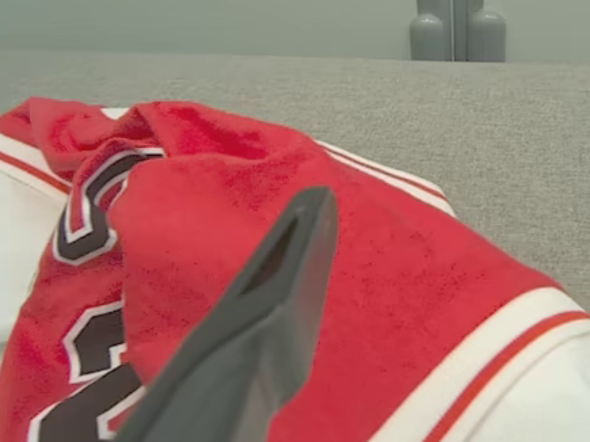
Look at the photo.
Which is nearer in depth, the point at (x=152, y=255) or the point at (x=167, y=67)?
Answer:
the point at (x=152, y=255)
What distance separates the point at (x=361, y=140) from the point at (x=152, y=255)?
Answer:
approx. 15 centimetres
I need to know: is the point at (x=227, y=82) over 60 centimetres from the camera? Write 1 for yes and 0 for no.
Answer:
0
